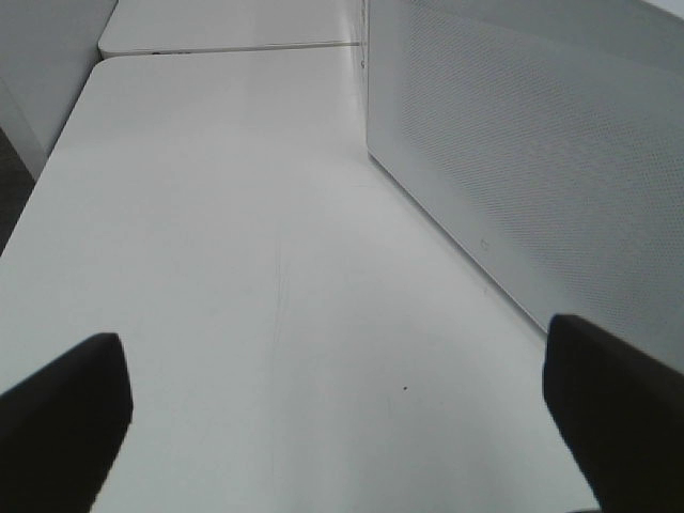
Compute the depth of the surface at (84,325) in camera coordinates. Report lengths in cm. 42.0 centimetres
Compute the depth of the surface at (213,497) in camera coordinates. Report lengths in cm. 33.2 centimetres
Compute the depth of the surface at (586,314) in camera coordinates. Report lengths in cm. 34.4 centimetres
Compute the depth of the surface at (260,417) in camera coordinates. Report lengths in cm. 36.5 centimetres
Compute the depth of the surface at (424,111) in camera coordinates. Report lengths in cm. 41.4 centimetres
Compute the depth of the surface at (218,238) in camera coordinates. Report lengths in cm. 47.6 centimetres
